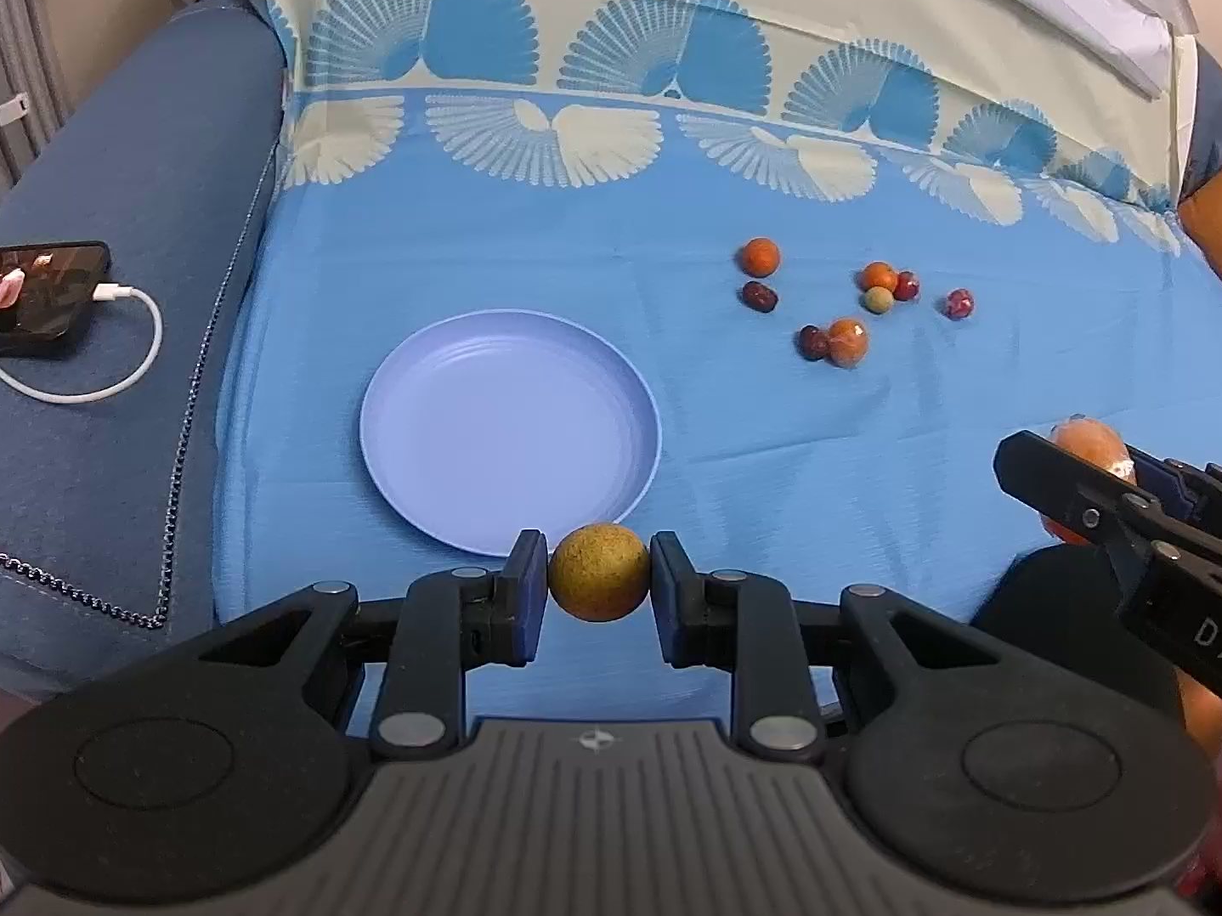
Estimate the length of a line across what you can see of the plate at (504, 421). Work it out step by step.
True size ≈ 19.8 cm
Edges: (364, 459), (654, 401)
Size in the image = √((654 − 364)² + (459 − 401)²) = 296 px
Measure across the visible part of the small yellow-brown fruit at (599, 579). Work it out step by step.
True size ≈ 2.1 cm
Edges: (599, 524), (599, 621)
Size in the image = 621 − 524 = 97 px
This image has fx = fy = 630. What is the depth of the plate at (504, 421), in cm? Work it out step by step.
Distance = focal length × true size / size in the image = 630 × 19.8 / 296 = 42.1 cm
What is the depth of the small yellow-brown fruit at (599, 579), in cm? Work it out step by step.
Distance = focal length × true size / size in the image = 630 × 2.1 / 97 = 13.6 cm
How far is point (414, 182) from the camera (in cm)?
59.5
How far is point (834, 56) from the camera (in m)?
0.71
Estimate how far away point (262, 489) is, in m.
0.36
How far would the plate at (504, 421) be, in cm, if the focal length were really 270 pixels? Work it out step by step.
Distance = focal length × true size / size in the image = 270 × 19.8 / 296 = 18.1 cm
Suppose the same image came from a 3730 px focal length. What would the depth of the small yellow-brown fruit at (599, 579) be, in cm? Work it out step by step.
Distance = focal length × true size / size in the image = 3730 × 2.1 / 97 = 80.8 cm
